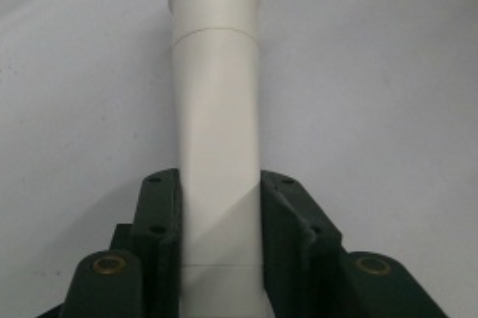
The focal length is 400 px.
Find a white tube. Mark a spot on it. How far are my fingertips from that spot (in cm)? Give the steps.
Where the fingertips would meet: at (226, 208), depth ~ 11.2 cm
White tube: at (218, 165), depth ~ 8.7 cm
Ahead = object depth - fingertip depth = 8.7 - 11.2 = -2.5 cm
Right of the fingertips ~ -0.4 cm
Down from the fingertips ~ -1.0 cm
Straight-line distance = sqrt(ahead**2 + right**2 + down**2) = sqrt((-2.5)**2 + (-0.4)**2 + (-1.0)**2) = 2.7 cm
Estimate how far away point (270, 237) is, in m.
0.086
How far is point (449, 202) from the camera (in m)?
0.124
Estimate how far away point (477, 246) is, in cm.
12.2
